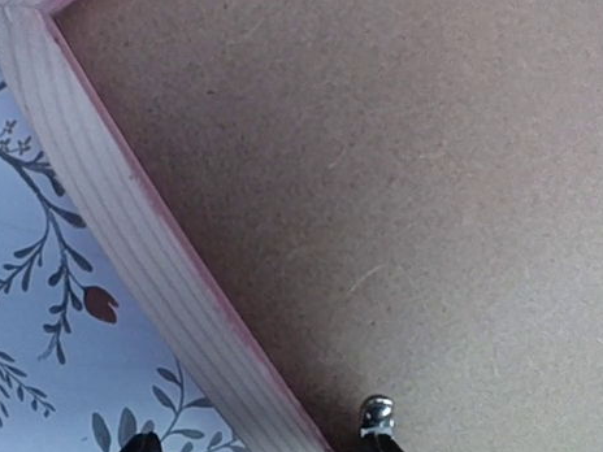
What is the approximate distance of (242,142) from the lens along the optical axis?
0.309ft

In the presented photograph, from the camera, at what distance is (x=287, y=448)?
0.10 metres

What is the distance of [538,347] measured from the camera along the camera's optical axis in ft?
0.34

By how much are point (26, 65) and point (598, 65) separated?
14.3cm

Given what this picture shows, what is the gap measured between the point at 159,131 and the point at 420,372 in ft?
0.28

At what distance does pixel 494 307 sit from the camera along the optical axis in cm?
10.3

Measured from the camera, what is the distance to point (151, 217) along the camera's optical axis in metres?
0.09

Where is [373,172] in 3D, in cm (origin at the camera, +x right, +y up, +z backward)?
(1.6, 1.2, -9.7)

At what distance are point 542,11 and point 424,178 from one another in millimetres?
56

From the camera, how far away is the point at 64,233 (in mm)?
96

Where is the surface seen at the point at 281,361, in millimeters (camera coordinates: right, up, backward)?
(-4, -32, -101)

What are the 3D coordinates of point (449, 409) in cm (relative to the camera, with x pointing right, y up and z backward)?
(4.0, -4.8, -10.6)

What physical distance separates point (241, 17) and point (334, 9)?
21 millimetres

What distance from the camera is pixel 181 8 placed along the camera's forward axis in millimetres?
88

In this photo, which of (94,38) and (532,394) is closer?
(94,38)

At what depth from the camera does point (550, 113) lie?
3.84 inches

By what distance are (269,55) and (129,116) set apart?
0.03 meters

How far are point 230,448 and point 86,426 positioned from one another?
0.04 metres

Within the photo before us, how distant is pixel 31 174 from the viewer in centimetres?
9.4
